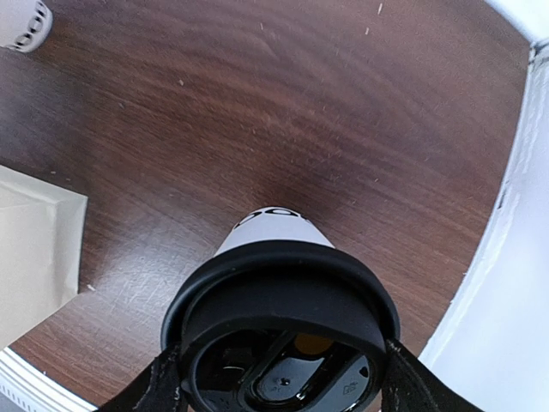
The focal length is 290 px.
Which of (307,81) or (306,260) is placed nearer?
(306,260)

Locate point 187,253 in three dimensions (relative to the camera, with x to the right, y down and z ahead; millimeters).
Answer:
(-83, 45, 254)

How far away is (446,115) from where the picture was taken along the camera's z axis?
25.8 centimetres

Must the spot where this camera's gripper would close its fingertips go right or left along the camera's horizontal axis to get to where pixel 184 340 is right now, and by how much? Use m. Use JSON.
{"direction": "left", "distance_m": 0.030}

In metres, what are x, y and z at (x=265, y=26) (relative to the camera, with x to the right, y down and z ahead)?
(-0.012, -0.166, 0.238)

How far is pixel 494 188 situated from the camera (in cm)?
27.0

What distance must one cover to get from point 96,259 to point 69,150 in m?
0.113

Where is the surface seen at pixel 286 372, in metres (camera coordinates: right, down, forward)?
(0.003, 0.053, 0.082)

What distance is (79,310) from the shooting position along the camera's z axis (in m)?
0.251

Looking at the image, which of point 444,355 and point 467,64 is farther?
point 444,355

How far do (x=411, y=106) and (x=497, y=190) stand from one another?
14.6cm

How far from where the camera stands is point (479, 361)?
24.7 centimetres

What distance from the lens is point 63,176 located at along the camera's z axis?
0.780ft

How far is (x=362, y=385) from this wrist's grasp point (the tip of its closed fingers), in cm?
2.9

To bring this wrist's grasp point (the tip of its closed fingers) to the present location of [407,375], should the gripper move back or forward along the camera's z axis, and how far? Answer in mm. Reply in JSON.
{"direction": "back", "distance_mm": 26}

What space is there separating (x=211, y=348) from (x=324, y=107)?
0.733 ft

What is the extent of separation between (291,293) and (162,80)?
0.238m

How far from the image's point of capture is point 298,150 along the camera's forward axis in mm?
252

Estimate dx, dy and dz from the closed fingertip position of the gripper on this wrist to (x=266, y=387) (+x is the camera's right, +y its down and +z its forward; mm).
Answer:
(-6, 6, -9)

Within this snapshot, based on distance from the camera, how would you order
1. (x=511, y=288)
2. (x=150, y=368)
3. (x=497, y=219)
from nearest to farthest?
(x=150, y=368) → (x=511, y=288) → (x=497, y=219)

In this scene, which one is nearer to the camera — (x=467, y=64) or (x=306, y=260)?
(x=306, y=260)

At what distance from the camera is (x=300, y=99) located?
247 mm

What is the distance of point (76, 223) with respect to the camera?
0.770 feet

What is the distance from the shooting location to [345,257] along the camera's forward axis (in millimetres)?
90

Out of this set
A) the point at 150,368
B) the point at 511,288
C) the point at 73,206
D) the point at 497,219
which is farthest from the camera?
the point at 497,219

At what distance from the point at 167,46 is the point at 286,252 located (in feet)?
0.803

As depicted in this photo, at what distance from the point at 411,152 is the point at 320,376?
23.5cm
